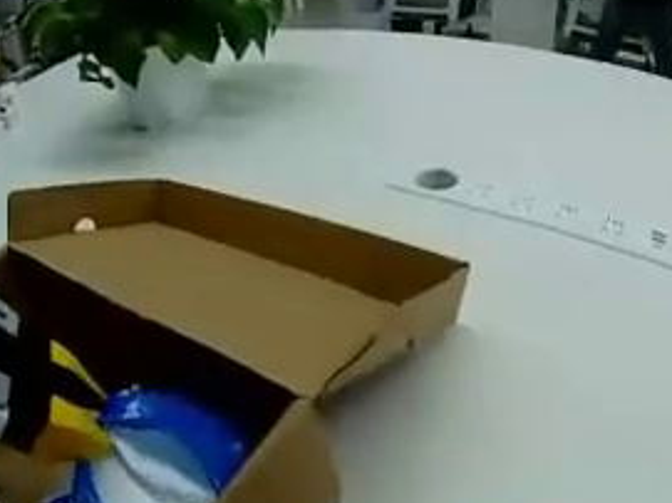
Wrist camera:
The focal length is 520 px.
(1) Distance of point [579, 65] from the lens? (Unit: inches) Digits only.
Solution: 32.0
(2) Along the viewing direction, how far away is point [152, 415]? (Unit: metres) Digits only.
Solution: 0.234
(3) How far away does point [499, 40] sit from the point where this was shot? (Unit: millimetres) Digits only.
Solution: 2912
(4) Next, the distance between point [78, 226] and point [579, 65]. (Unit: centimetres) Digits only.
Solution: 81.4
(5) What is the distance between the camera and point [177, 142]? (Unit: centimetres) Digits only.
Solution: 68.1
